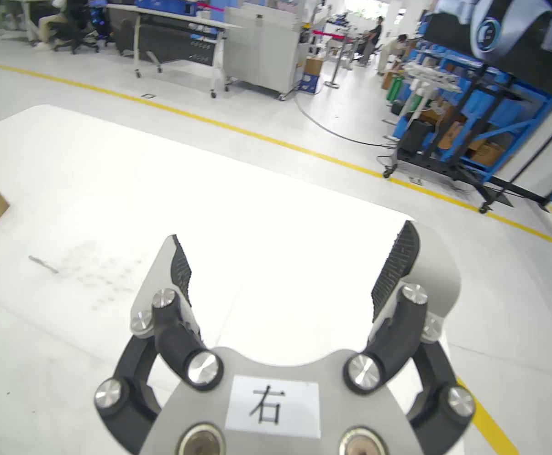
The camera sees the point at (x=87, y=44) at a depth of 283.1cm.
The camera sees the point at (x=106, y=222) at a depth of 33.0cm.
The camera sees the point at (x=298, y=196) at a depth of 44.7cm.
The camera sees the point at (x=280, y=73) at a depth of 262.2cm.
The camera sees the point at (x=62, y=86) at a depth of 210.5cm.
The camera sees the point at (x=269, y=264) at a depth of 33.4cm.
